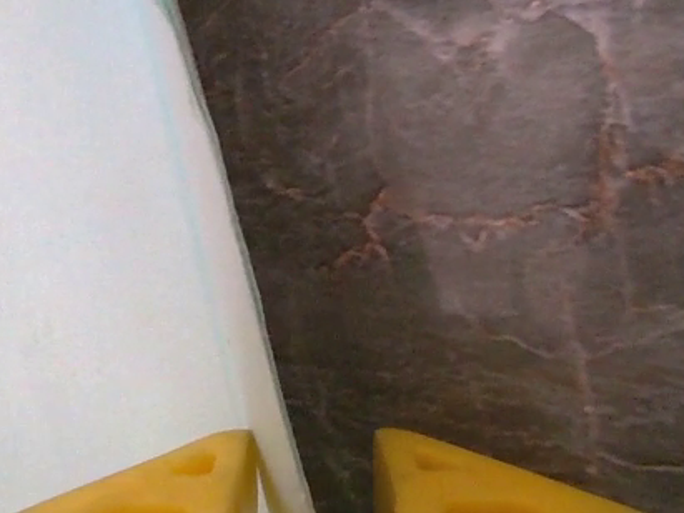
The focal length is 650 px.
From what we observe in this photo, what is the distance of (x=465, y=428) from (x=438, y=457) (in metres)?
0.010

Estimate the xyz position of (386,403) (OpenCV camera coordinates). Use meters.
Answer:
(0.006, 0.021, 0.097)

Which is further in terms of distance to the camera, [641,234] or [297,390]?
[297,390]

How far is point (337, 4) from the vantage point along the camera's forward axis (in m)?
0.094

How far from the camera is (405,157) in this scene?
0.301 feet

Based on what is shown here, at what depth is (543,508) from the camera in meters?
0.072

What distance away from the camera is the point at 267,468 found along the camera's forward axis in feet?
0.327

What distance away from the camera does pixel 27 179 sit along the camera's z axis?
0.387 feet

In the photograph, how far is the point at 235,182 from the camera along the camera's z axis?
0.103 meters

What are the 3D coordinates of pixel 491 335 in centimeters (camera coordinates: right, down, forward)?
(2.0, 1.1, 8.9)

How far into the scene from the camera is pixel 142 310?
0.110m

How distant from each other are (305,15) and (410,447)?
0.063m

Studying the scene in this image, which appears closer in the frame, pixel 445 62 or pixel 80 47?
pixel 445 62

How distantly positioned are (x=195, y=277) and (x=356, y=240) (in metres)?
0.028

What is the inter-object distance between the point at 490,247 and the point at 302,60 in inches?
1.55

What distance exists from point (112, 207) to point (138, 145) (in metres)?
0.012

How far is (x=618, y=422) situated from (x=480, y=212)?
31mm

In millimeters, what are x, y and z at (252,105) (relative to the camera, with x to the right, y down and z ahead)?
(-14, -24, 101)

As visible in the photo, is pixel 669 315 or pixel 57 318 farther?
pixel 57 318

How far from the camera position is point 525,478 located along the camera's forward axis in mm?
77

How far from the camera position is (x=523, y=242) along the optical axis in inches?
3.41
